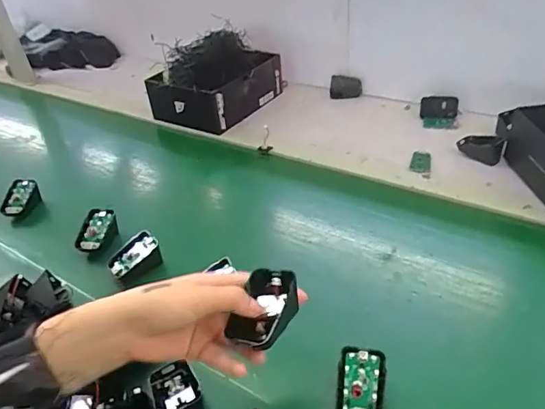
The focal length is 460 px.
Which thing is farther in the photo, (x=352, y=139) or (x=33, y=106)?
(x=33, y=106)

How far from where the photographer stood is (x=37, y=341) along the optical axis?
341 millimetres

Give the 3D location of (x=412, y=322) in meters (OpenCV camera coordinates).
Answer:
(0.161, 0.136, 0.529)

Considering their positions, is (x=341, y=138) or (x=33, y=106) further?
(x=33, y=106)

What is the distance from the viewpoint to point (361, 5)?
0.906 meters

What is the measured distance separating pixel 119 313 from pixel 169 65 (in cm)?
71.7

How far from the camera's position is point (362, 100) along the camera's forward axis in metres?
1.010

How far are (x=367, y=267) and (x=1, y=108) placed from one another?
126.5cm

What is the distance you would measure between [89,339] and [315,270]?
12.26 inches

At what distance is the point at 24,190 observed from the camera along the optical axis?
0.775 metres

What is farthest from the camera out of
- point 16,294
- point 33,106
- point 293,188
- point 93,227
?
point 33,106

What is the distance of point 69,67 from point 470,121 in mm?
1171

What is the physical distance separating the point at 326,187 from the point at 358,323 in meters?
0.317

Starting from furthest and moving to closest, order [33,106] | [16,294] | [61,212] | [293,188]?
[61,212] → [33,106] → [293,188] → [16,294]

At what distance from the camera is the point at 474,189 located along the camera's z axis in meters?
0.702

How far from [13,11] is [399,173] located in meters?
1.679

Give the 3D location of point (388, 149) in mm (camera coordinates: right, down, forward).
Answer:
(202, -96, 797)

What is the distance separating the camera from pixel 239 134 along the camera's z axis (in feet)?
3.035

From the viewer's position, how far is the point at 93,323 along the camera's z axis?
1.148ft

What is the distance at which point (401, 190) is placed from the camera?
731 millimetres

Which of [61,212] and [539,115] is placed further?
[61,212]

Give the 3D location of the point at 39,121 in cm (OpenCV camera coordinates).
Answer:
(-60.0, -21.5, 117.8)

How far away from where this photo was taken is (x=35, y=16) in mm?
1612
